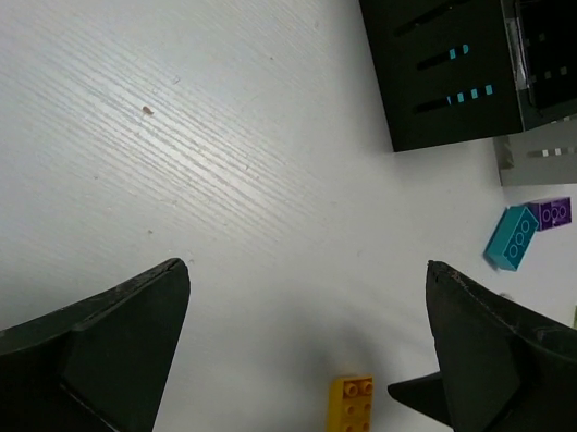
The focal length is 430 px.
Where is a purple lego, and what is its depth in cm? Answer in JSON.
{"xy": [552, 212], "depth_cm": 48.8}
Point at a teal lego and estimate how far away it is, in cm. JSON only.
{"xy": [506, 249], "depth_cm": 44.6}
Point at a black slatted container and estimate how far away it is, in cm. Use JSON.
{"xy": [485, 49], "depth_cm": 28.0}
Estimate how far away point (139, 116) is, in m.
0.277
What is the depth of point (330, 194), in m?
0.354
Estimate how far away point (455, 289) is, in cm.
11.5
